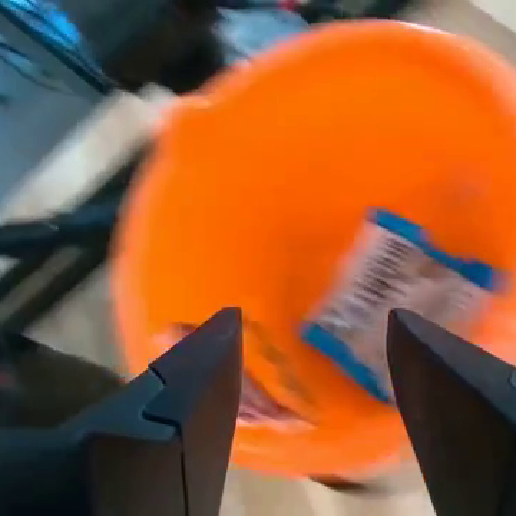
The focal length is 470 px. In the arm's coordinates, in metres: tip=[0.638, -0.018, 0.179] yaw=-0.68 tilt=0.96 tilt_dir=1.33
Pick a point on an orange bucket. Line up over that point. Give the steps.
Orange bucket: at (379, 116)
Going straight down, the gripper lands at: (476, 423)
Error right in the picture ~ 0.003 m
Error up in the picture ~ 0.113 m
Picture right, in the arm's axes = (cos(yaw), sin(yaw)) = (cos(-0.68), sin(-0.68)) = (0.778, -0.629)
Picture up, in the arm's axes = (-sin(yaw), cos(yaw)) = (0.629, 0.778)
Move = error right * picture right + error up * picture up = 0.003 * (0.778, -0.629) + 0.113 * (0.629, 0.778) = (0.073, 0.086) m
Goal = tip + move = (0.638, -0.018) + (0.073, 0.086) = (0.711, 0.068) m
Distance to move = sqrt(0.073**2 + 0.086**2) = 0.113 m
Lined up to begin with (within 0.02 m)? 0.113 >= 0.02, so no
